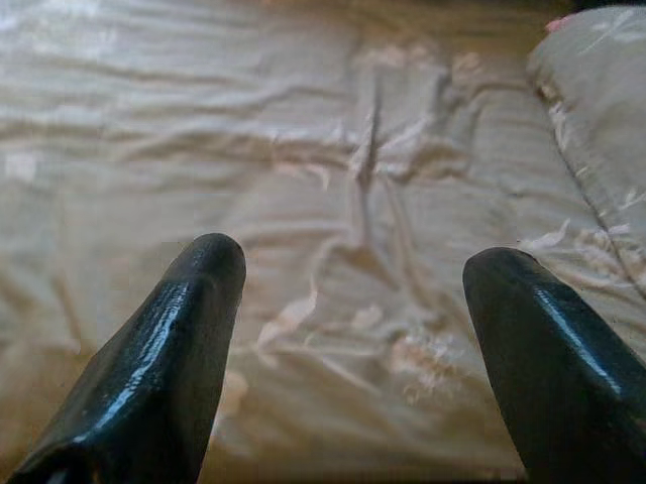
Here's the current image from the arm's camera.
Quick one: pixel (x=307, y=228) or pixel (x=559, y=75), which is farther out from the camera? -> pixel (x=559, y=75)
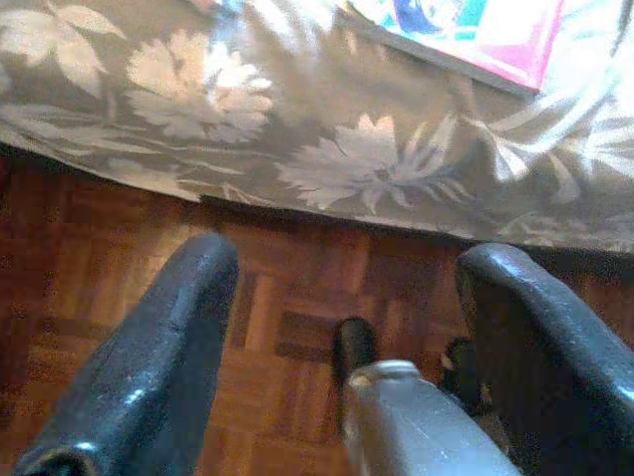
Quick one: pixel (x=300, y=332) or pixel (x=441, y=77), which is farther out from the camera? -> pixel (x=300, y=332)
